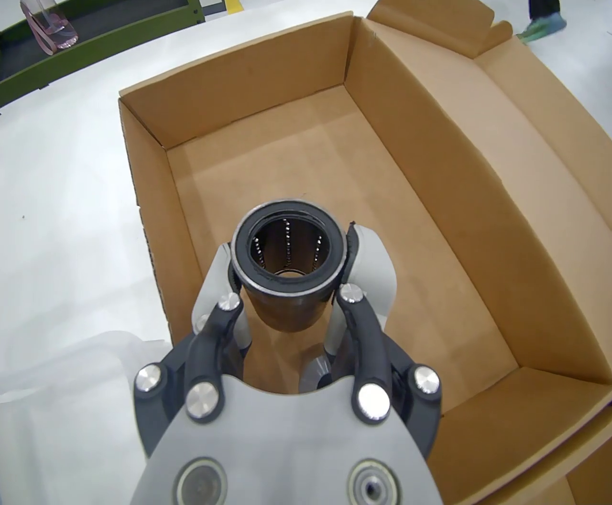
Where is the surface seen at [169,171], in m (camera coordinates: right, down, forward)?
(-0.122, -0.065, 0.214)

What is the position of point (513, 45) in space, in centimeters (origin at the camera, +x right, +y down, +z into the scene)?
(26.9, -24.1, 24.6)

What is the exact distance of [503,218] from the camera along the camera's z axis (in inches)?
5.30

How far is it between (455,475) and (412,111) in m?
0.232

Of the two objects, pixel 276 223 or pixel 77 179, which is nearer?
pixel 276 223

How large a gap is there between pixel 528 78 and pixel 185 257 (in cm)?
41.7

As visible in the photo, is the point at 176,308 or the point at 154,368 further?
the point at 176,308

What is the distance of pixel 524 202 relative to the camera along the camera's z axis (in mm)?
127

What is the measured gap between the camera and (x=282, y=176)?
0.212 metres

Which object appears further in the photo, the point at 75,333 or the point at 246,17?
the point at 246,17

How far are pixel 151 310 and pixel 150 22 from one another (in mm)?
752

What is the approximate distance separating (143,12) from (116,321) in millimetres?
896

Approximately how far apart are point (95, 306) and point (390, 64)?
1.045ft

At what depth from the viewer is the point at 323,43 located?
0.194m

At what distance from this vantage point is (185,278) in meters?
0.159

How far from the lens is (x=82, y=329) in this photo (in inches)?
7.30

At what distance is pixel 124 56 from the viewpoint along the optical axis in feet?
0.926

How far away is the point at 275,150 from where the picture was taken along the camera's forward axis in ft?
0.724

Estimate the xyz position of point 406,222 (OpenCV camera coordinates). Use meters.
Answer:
(0.093, -0.016, 0.193)

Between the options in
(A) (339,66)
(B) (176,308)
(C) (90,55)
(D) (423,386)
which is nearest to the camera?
(D) (423,386)

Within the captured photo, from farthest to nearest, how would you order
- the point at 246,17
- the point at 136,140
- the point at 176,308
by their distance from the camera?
the point at 246,17 → the point at 136,140 → the point at 176,308

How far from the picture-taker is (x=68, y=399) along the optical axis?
0.167 meters

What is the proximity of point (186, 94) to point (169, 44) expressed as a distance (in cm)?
17.7
